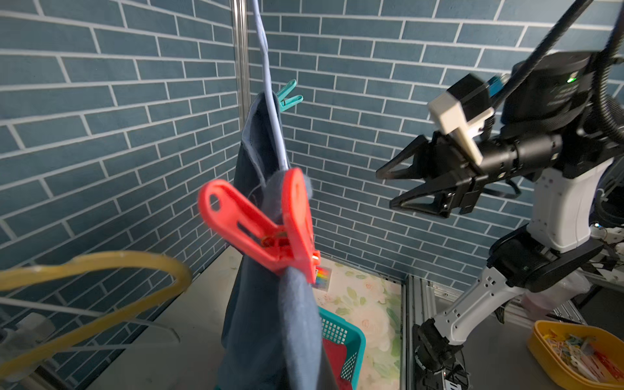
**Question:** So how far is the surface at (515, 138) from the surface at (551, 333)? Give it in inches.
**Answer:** 31.7 inches

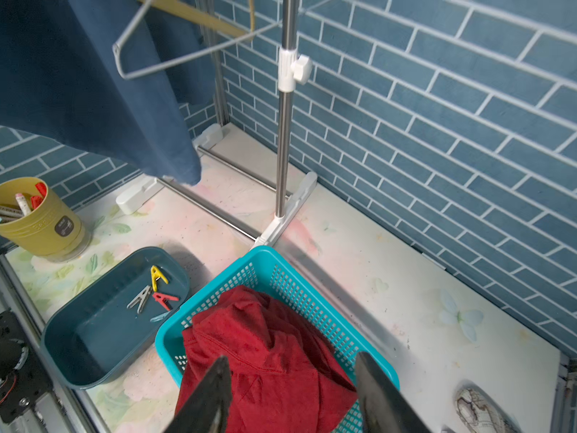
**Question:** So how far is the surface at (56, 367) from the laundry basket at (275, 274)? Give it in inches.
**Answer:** 15.9 inches

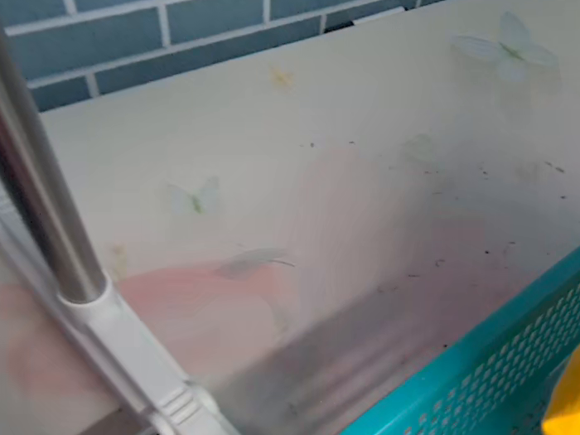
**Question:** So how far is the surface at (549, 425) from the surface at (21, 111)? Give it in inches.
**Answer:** 8.5 inches

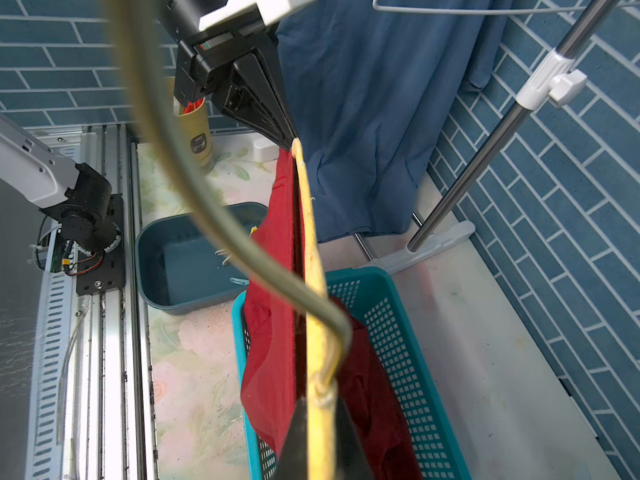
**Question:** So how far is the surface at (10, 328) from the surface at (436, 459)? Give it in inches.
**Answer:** 26.3 inches

